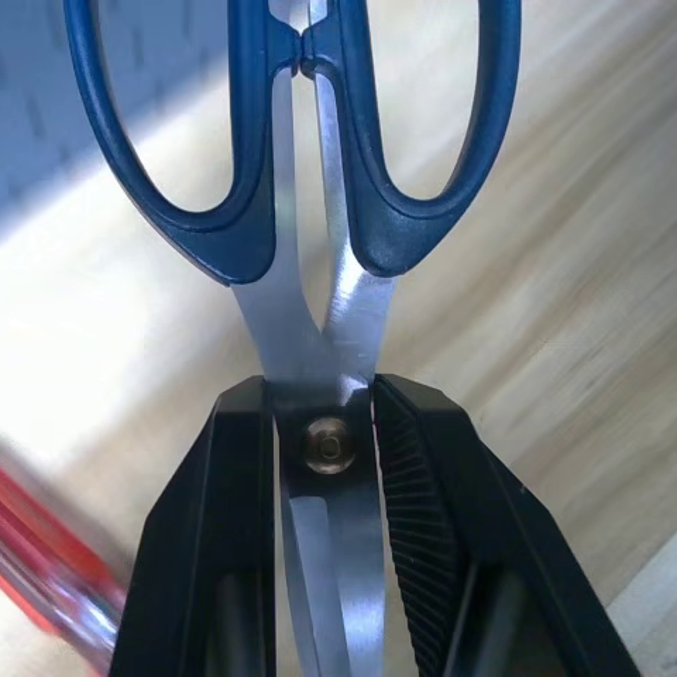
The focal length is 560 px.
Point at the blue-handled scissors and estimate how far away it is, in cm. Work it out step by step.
Position in the image: (318, 370)
Edges: (292, 28), (292, 621)
Span in the image = 621 − 28 = 593 px
Actual span ≈ 10.2 cm
Distance = focal length × actual span / span in the image = 560 × 10.2 / 593 = 9.6 cm
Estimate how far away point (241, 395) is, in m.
0.090
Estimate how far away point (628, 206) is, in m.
0.200
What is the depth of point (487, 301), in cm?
19.6
